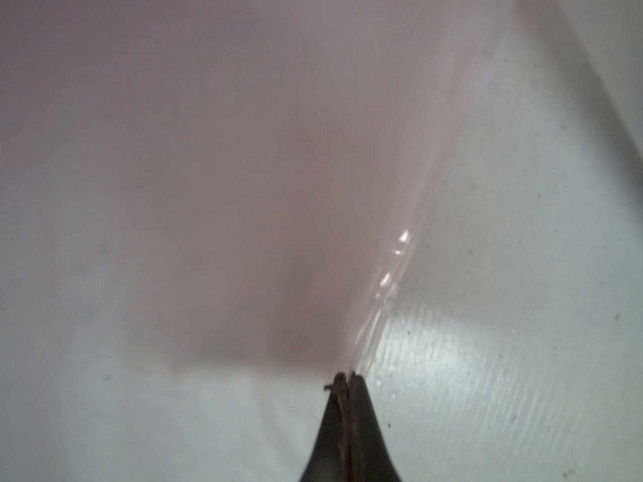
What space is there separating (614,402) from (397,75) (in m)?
0.15

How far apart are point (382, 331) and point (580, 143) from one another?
3.50 inches

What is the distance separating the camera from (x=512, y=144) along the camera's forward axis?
0.264 ft

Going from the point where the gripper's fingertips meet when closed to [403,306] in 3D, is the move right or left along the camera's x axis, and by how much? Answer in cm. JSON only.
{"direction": "right", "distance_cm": 2.1}

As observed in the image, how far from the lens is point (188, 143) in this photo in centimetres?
8.5

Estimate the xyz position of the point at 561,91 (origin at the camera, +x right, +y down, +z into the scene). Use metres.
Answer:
(0.074, -0.043, 0.076)

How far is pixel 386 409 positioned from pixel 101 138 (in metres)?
0.13

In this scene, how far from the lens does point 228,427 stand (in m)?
0.11

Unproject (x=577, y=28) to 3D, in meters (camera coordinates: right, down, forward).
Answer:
(0.076, -0.059, 0.071)

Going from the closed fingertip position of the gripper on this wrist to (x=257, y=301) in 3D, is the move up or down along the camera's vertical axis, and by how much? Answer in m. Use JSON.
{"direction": "up", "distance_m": 0.029}

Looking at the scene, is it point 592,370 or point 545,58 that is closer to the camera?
point 545,58

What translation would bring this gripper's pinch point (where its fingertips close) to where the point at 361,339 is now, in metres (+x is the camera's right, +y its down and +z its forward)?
(0.006, -0.015, 0.004)

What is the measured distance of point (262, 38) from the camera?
77 millimetres

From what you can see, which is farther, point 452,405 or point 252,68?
point 452,405

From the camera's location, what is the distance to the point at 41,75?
3.20 inches

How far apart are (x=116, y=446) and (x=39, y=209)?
8.5cm

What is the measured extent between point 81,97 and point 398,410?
14.5cm

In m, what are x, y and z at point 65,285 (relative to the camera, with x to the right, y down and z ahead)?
(-0.082, 0.014, 0.096)

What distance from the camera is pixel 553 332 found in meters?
0.10

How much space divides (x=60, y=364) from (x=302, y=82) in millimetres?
121

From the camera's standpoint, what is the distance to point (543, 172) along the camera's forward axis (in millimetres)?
82

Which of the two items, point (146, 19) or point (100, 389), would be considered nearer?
point (146, 19)

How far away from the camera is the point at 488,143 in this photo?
81 mm

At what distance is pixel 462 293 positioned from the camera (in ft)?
0.31

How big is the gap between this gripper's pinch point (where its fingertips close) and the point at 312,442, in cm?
3.5
